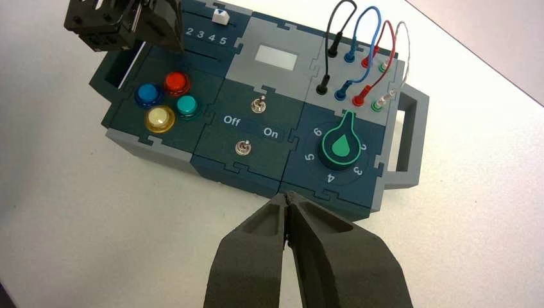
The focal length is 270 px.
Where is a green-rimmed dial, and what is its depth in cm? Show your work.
Location: (339, 151)
Endpoints: (329, 129), (358, 157)
Span in pixels = √((358 - 329)² + (157 - 129)²) = 40 px
True span ≈ 4.1 cm
Distance = focal length · true span / span in pixels = 270 · 4.1 / 40 = 27.7 cm
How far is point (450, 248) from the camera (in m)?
0.361
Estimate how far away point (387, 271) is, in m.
0.071
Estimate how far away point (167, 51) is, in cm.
33.2
